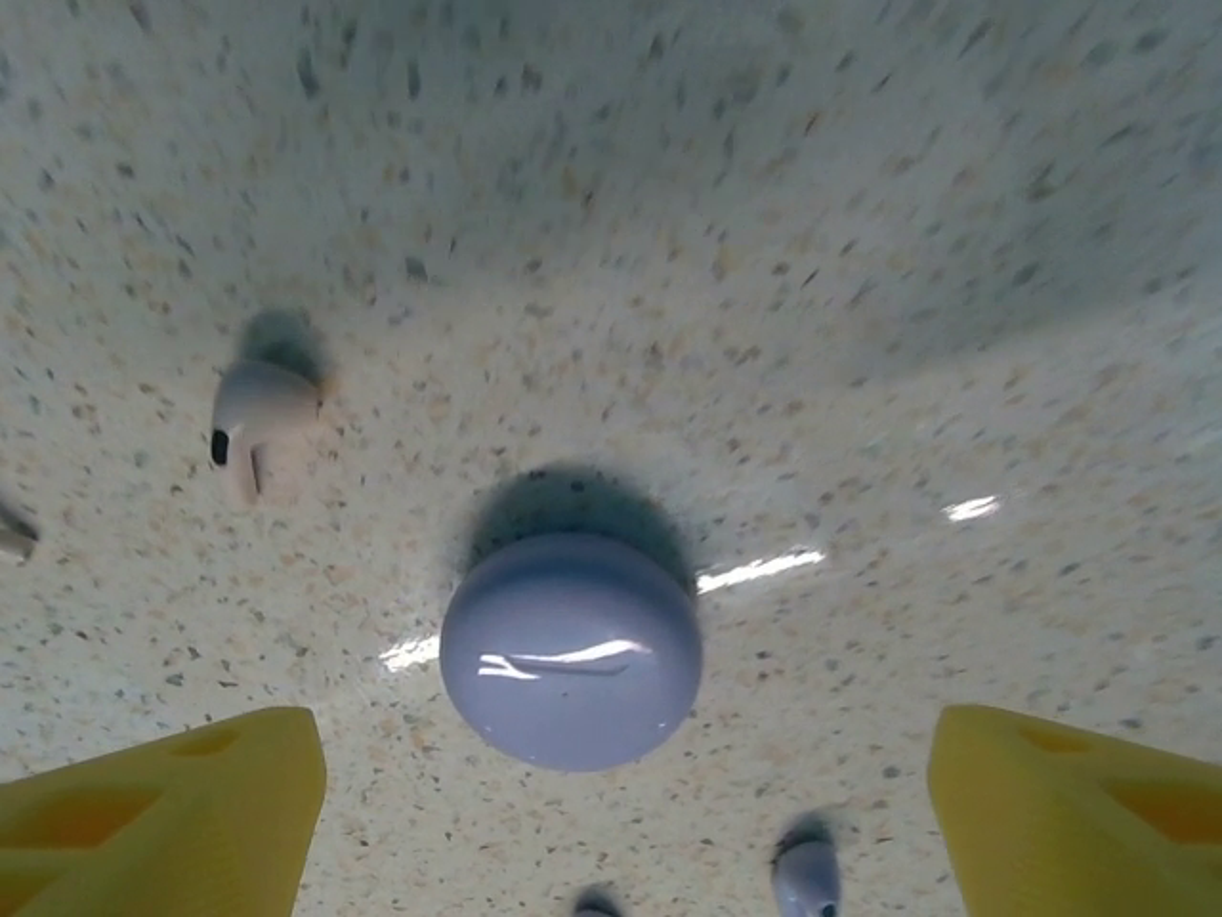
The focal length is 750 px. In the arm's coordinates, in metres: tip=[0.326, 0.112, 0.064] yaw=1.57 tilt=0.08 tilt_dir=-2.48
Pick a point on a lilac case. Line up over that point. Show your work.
Lilac case: at (569, 650)
Going straight down, the gripper lands at: (634, 584)
Offset right in the picture ≈ -0.011 m
Offset up in the picture ≈ -0.011 m
Picture right, in the arm's axes = (cos(yaw), sin(yaw)) = (cos(1.57), sin(1.57)) = (0.001, 1.000)
Picture up, in the arm's axes = (-sin(yaw), cos(yaw)) = (-1.000, 0.001)
Move = offset right × picture right + offset up × picture up = -0.011 × (0.001, 1.000) + (-0.011) × (-1.000, 0.001) = (0.011, -0.011) m
Target = tip + move = (0.326, 0.112) + (0.011, -0.011) = (0.337, 0.101) m
Distance to move = √(0.011² + (-0.011)²) = 0.016 m
Lined up before the move (within 0.02 m)? 0.016 < 0.02, so yes
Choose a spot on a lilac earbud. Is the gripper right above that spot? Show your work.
Lilac earbud: at (806, 875)
Going straight down, the gripper lands at: (634, 584)
Offset right in the picture ≈ 0.039 m
Offset up in the picture ≈ -0.083 m
Picture right, in the arm's axes = (cos(yaw), sin(yaw)) = (cos(1.57), sin(1.57)) = (0.001, 1.000)
Picture up, in the arm's axes = (-sin(yaw), cos(yaw)) = (-1.000, 0.001)
Move = offset right × picture right + offset up × picture up = 0.039 × (0.001, 1.000) + (-0.083) × (-1.000, 0.001) = (0.083, 0.039) m
Target = tip + move = (0.326, 0.112) + (0.083, 0.039) = (0.409, 0.151) m
Distance to move = √(0.083² + 0.039²) = 0.092 m
Lined up (within 0.02 m)? 0.092 ≥ 0.02, so no
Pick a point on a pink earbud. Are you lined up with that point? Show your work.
Pink earbud: at (258, 425)
Going straight down, the gripper lands at: (634, 584)
Offset right in the picture ≈ -0.062 m
Offset up in the picture ≈ 0.027 m
Picture right, in the arm's axes = (cos(yaw), sin(yaw)) = (cos(1.57), sin(1.57)) = (0.001, 1.000)
Picture up, in the arm's axes = (-sin(yaw), cos(yaw)) = (-1.000, 0.001)
Move = offset right × picture right + offset up × picture up = -0.062 × (0.001, 1.000) + 0.027 × (-1.000, 0.001) = (-0.027, -0.062) m
Target = tip + move = (0.326, 0.112) + (-0.027, -0.062) = (0.299, 0.050) m
Distance to move = √((-0.027)² + (-0.062)²) = 0.068 m
Lined up (within 0.02 m)? 0.068 ≥ 0.02, so no
